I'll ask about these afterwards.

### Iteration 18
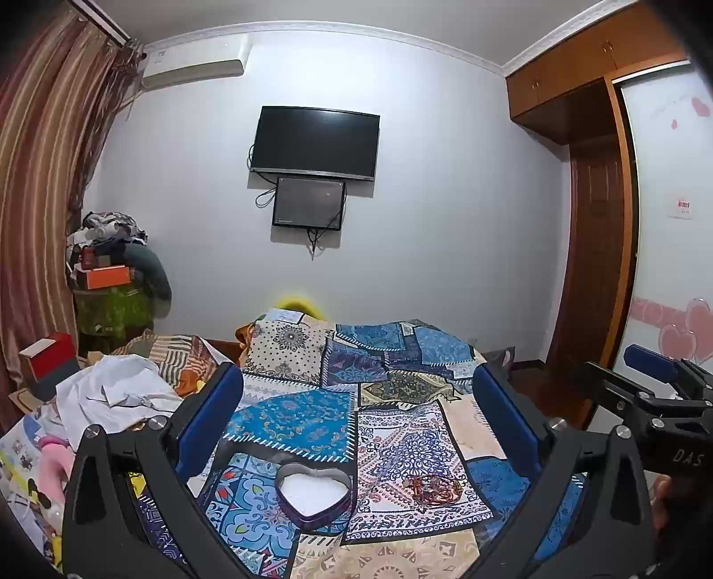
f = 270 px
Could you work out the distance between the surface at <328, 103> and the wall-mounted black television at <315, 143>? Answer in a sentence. Measured in 3D, the distance from the surface at <328, 103> to the wall-mounted black television at <315, 143> is 1.1 feet.
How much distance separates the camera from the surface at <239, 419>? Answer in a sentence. Measured from the camera, the surface at <239, 419> is 1.3 feet away.
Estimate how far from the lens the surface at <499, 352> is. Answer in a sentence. The distance from the camera to the surface at <499, 352> is 5.7 feet.
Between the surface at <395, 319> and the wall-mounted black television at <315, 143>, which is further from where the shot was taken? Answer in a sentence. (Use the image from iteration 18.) In terms of distance to the camera, between the wall-mounted black television at <315, 143> and the surface at <395, 319> the larger belongs to the surface at <395, 319>.

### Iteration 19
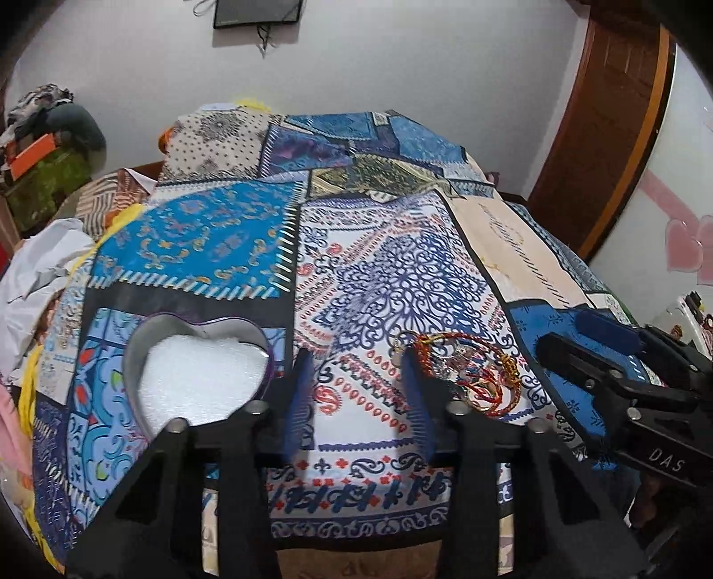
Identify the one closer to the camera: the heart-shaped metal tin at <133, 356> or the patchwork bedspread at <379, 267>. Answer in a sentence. The nearer to the camera, of the heart-shaped metal tin at <133, 356> and the patchwork bedspread at <379, 267>, is the heart-shaped metal tin.
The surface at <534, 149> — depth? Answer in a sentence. Relative to the camera, the surface at <534, 149> sits at a depth of 5.4 feet.
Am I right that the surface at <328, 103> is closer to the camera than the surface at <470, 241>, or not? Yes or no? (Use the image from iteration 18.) Yes.
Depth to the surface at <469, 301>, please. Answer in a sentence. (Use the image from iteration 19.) The picture puts the surface at <469, 301> at a depth of 0.6 feet.
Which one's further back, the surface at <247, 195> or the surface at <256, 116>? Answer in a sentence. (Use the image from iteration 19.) From the camera's viewpoint, the farther of the surface at <247, 195> and the surface at <256, 116> is the surface at <256, 116>.
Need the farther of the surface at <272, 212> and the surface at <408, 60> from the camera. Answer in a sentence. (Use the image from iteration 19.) Of the surface at <272, 212> and the surface at <408, 60>, the one sitting further away is the surface at <408, 60>.
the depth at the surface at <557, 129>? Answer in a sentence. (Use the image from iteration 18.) The surface at <557, 129> lies at roughly 4.9 feet from the camera.
